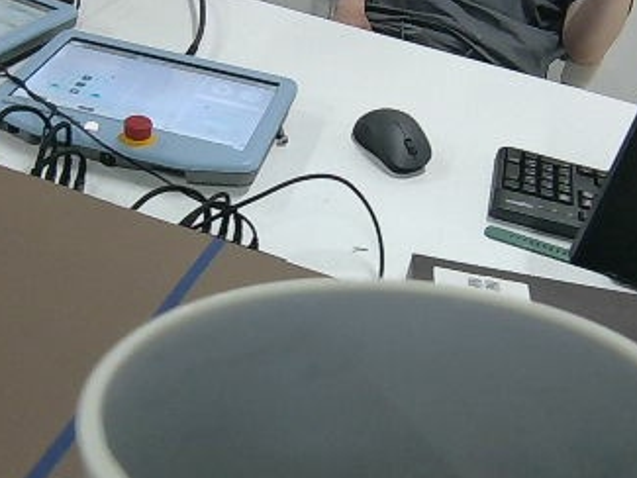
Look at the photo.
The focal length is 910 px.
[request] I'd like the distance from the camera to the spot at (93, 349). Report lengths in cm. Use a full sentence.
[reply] The estimated depth of the spot at (93, 349) from the camera is 57.5 centimetres.
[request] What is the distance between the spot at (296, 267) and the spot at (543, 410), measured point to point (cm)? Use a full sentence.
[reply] The spot at (543, 410) lies at a distance from the spot at (296, 267) of about 52.0 centimetres.
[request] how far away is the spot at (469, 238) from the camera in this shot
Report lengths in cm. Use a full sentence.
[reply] The spot at (469, 238) is at a depth of 92.3 centimetres.
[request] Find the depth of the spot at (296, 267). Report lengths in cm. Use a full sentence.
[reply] The spot at (296, 267) has a depth from the camera of 67.3 centimetres.
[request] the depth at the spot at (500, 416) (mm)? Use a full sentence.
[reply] Seen from the camera, the spot at (500, 416) lies at a depth of 159 millimetres.
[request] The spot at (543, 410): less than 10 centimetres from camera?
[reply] No.
